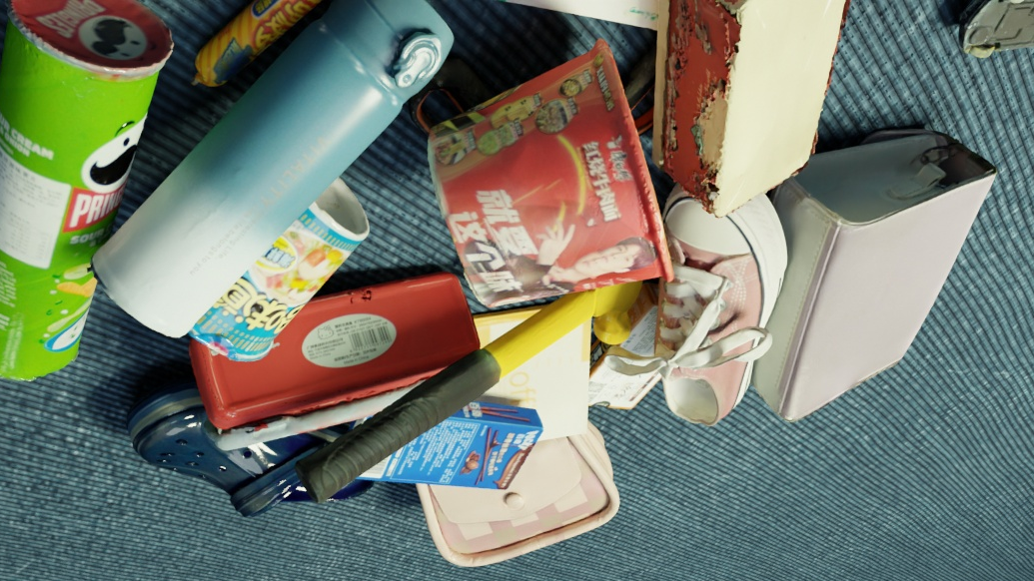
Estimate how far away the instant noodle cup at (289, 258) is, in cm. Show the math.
Edges: (358, 201), (214, 352)
Physical size across the view ≈ 12.8 cm
Apparent size = √((358 − 214)² + (352 − 201)²) = 209 px
Focal length ≈ 920 px
Depth = focal length × physical size / apparent size = 920 × 12.8 / 209 = 56.3 cm
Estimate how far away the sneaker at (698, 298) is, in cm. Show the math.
Edges: (761, 195), (673, 415)
Physical size across the view ≈ 17.5 cm
Apparent size = √((761 − 673)² + (415 − 195)²) = 237 px
Depth = focal length × physical size / apparent size = 920 × 17.5 / 237 = 67.9 cm
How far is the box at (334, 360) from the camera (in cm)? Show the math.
Edges: (200, 395), (472, 318)
Physical size across the view ≈ 20.9 cm
Apparent size = √((472 − 200)² + (395 − 318)²) = 283 px
Depth = focal length × physical size / apparent size = 920 × 20.9 / 283 = 67.9 cm
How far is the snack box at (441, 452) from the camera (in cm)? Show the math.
Edges: (359, 478), (541, 422)
Physical size across the view ≈ 16.1 cm
Apparent size = √((541 − 359)² + (478 − 422)²) = 190 px
Depth = focal length × physical size / apparent size = 920 × 16.1 / 190 = 78.0 cm
